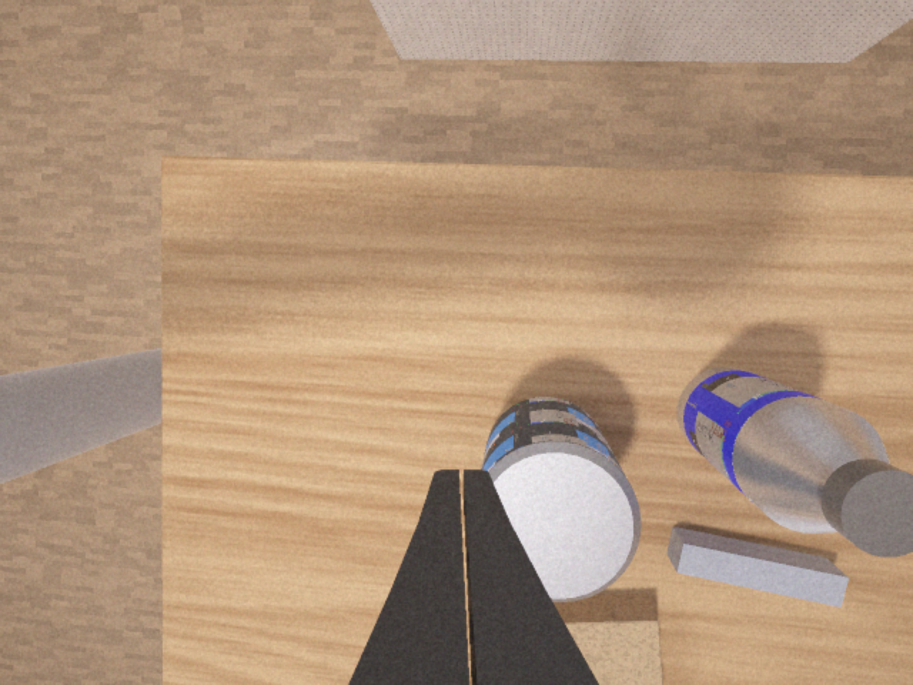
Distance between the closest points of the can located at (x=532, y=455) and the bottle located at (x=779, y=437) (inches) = 1.8
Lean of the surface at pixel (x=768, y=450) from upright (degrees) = 25
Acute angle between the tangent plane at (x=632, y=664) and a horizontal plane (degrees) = 0
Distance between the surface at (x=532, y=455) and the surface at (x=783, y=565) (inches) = 7.4
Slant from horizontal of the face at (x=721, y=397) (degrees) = 90
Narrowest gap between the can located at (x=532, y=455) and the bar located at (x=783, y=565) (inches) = 2.1
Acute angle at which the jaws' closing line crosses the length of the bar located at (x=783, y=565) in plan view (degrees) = 10
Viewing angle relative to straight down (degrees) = 8
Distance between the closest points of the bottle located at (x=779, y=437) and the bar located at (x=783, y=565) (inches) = 1.9
